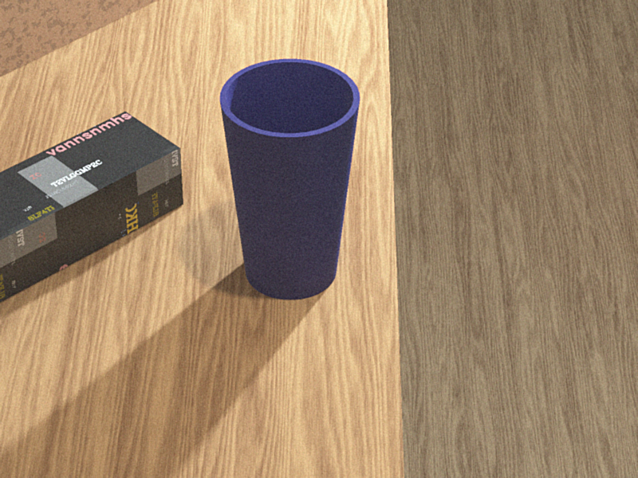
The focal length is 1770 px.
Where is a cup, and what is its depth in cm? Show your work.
Location: (290, 170)
Edge pixels: (289, 59), (289, 299)
Apparent size = 299 − 59 = 240 px
Physical size ≈ 11.7 cm
Depth = focal length × physical size ÷ apparent size = 1770 × 11.7 ÷ 240 = 86.3 cm
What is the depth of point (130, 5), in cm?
107.0
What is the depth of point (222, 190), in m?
0.93
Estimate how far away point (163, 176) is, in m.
0.90
